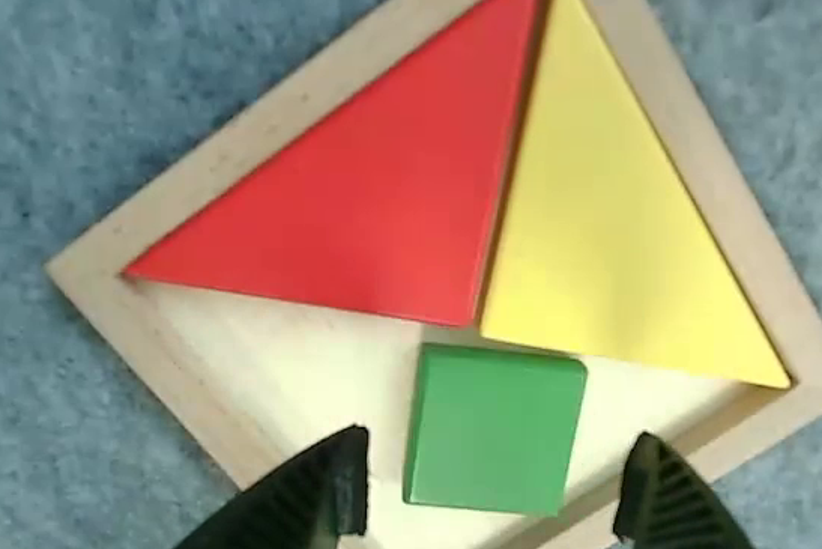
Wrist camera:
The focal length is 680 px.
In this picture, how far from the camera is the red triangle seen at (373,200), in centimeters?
12.8
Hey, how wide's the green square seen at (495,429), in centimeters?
3.5
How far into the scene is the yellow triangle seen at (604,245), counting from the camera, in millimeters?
133
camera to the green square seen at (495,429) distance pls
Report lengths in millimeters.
141
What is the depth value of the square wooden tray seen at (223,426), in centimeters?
14.1
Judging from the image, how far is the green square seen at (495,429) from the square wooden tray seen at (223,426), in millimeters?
57
